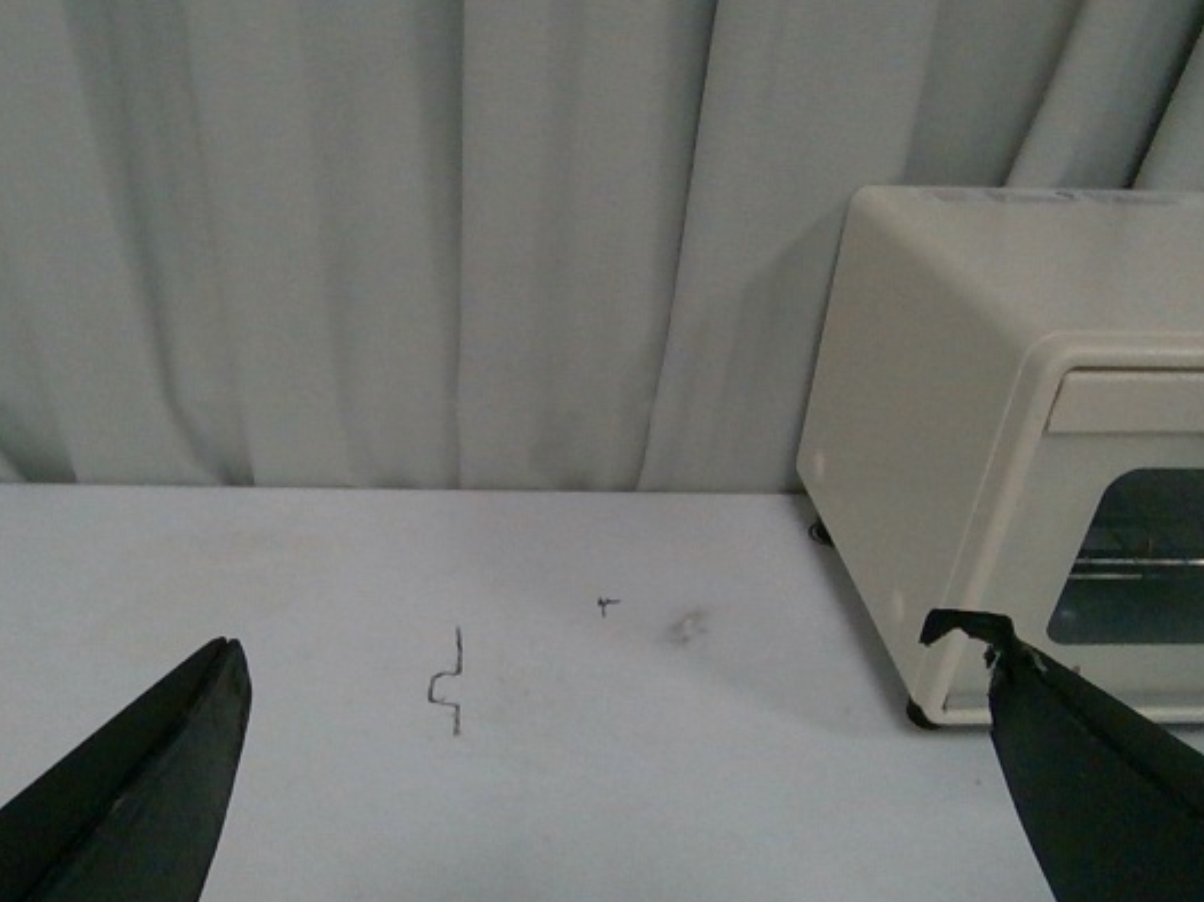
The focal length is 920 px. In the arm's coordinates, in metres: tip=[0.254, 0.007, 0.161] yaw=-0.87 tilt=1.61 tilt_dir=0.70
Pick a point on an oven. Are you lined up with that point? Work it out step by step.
Oven: at (1035, 463)
Going straight down, the gripper lands: below the picture
Gap right in the picture: about 0.178 m
Gap up in the picture: about 0.205 m
Picture right, in the arm's axes = (cos(yaw), sin(yaw)) = (cos(-0.87), sin(-0.87)) = (0.645, -0.764)
Picture up, in the arm's axes = (-sin(yaw), cos(yaw)) = (0.764, 0.645)
Move = gap right * picture right + gap up * picture up = 0.178 * (0.645, -0.764) + 0.205 * (0.764, 0.645) = (0.271, -0.004) m
New position = tip + move = (0.254, 0.007) + (0.271, -0.004) = (0.525, 0.003) m
Distance to move = sqrt(0.271^2 + (-0.004)^2) = 0.271 m
Lined up (within 0.02 m)? 0.271 >= 0.02, so no
